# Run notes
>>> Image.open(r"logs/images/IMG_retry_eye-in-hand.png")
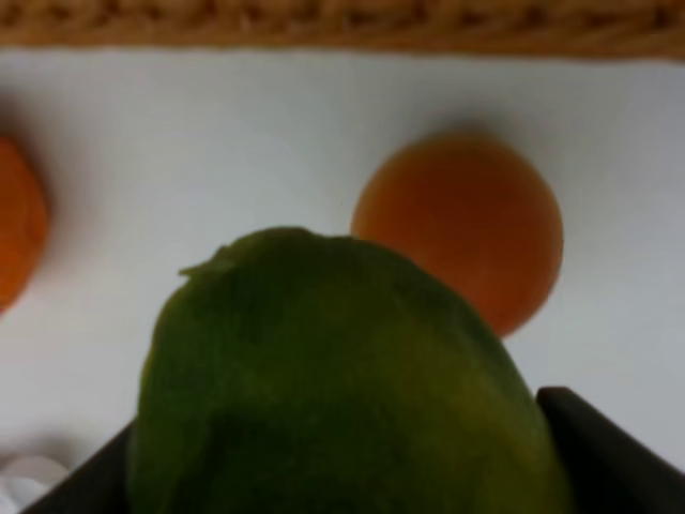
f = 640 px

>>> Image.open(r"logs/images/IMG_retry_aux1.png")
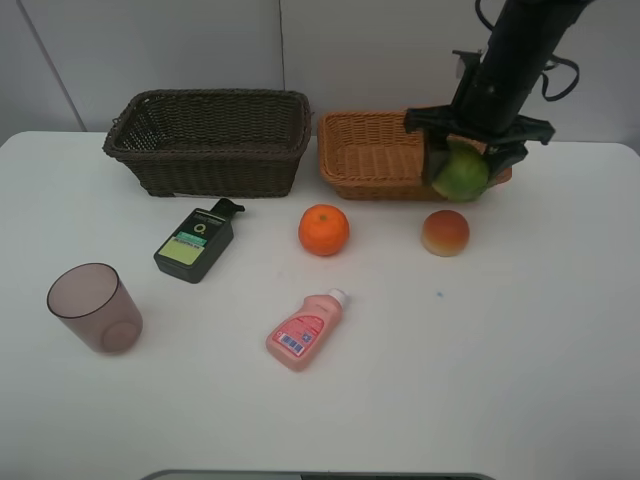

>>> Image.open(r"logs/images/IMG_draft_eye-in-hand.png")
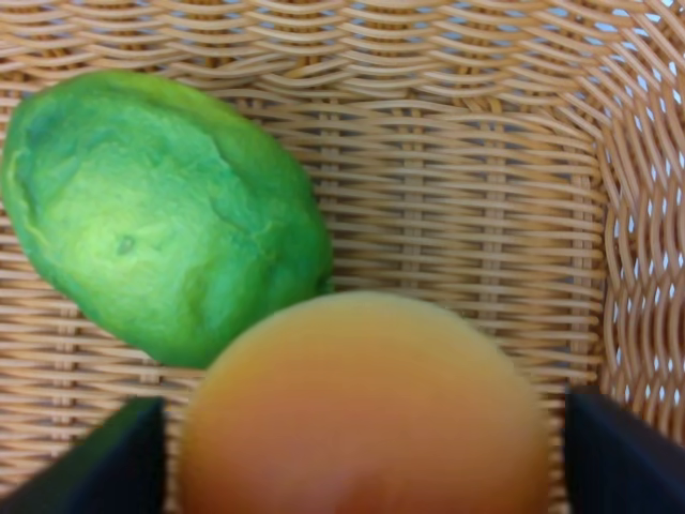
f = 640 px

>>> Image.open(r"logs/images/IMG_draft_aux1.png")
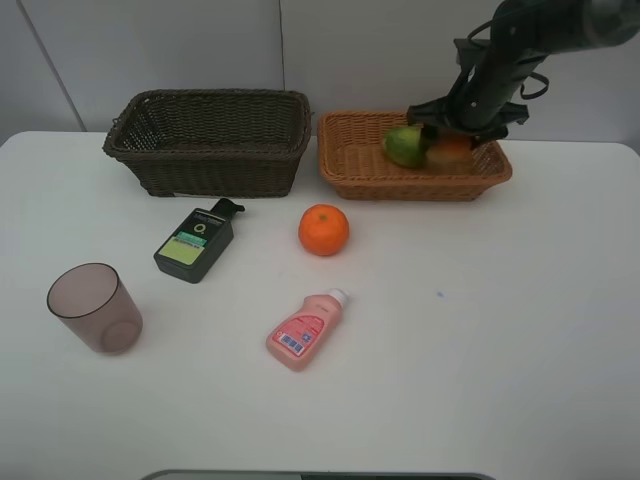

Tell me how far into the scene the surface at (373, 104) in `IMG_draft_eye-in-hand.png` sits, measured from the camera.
Around 7.8 in.
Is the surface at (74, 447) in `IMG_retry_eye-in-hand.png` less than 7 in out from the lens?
No.
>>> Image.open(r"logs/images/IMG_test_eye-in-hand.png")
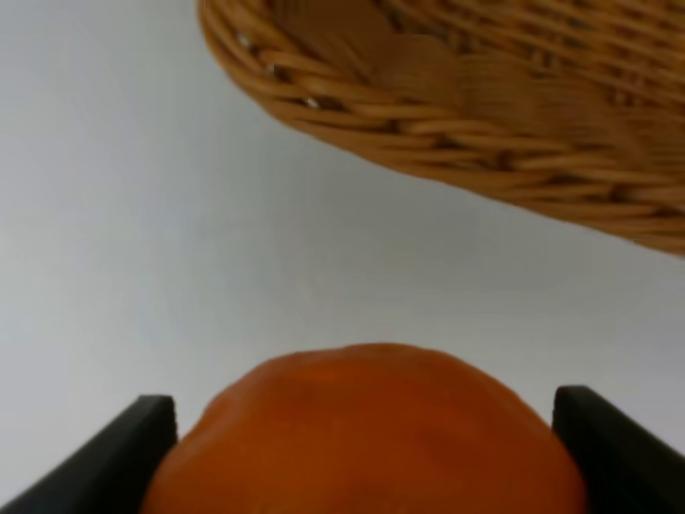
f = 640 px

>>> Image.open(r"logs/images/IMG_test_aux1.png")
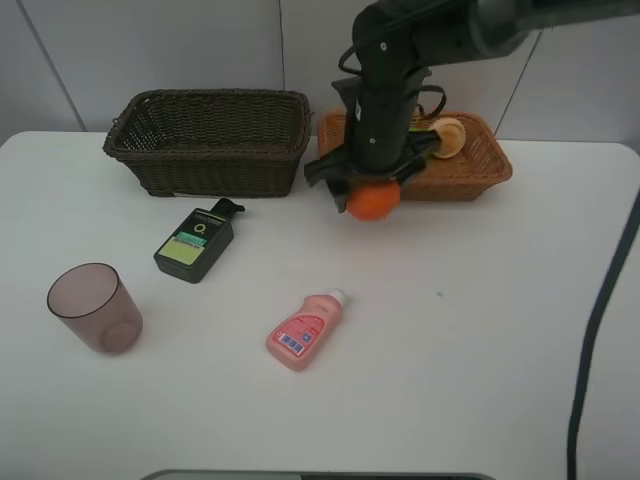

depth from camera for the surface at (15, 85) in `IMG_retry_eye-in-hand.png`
Around 8.9 in.
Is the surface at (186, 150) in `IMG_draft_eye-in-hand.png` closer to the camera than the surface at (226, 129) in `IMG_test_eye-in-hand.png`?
Yes.
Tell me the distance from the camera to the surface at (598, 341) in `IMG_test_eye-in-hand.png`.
Around 8.1 in.
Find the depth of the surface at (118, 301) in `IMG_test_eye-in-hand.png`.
Around 7.6 in.
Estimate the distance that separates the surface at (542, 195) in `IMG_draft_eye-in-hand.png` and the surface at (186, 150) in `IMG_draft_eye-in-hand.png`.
Around 4.5 in.
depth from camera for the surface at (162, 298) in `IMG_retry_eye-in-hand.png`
Around 9.7 in.
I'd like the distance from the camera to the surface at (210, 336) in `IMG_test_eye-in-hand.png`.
Around 7.7 in.
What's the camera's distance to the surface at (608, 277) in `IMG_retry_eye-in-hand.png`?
Around 9.0 in.
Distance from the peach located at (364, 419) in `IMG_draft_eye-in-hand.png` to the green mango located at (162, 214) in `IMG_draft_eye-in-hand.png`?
Around 2.6 in.
